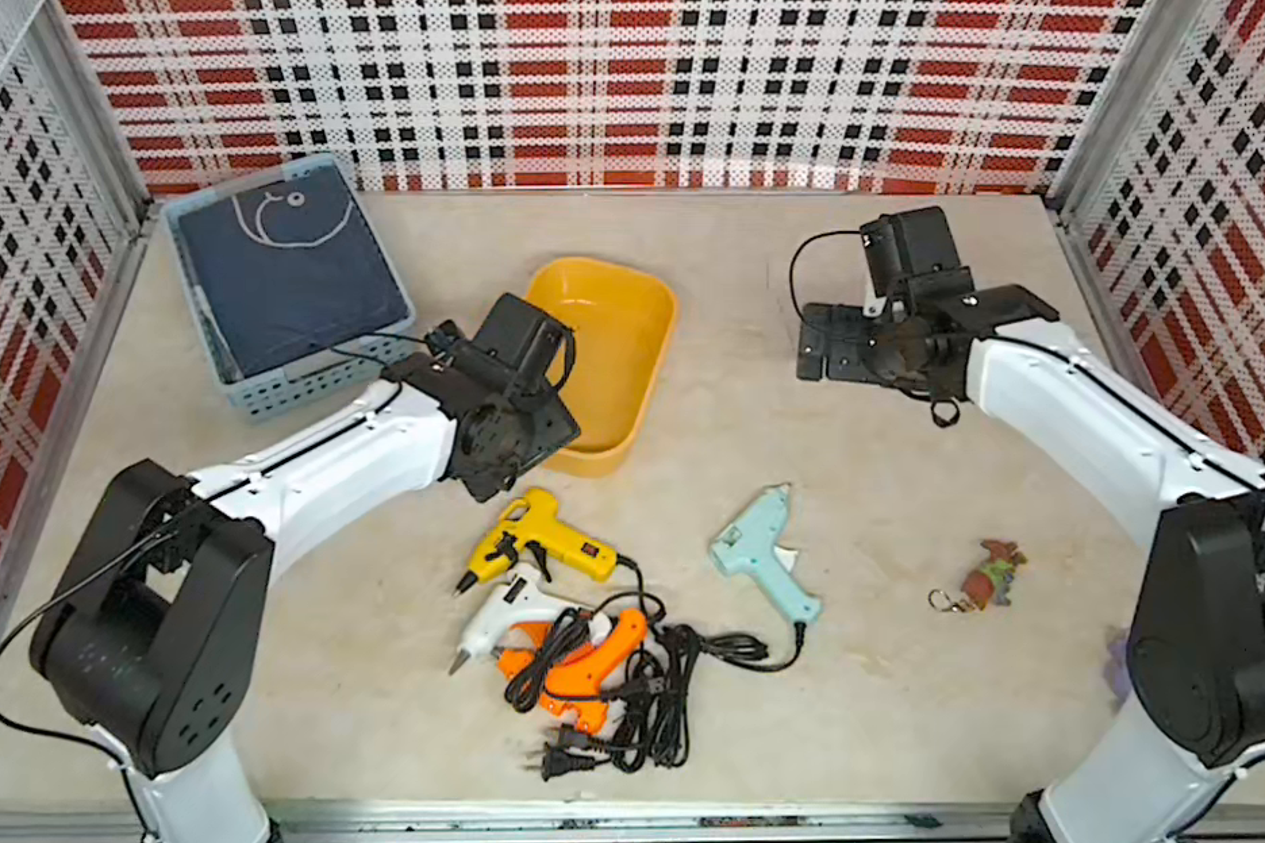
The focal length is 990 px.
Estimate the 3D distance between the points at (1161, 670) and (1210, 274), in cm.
67.0
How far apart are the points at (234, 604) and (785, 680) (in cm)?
55.2
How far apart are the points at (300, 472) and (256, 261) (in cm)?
59.9
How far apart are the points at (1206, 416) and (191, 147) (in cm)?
119.1
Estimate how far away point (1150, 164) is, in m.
1.121
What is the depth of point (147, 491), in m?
0.493
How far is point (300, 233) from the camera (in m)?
1.098
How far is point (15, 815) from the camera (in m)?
0.810
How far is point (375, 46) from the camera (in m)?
1.119
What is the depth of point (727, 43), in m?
1.121
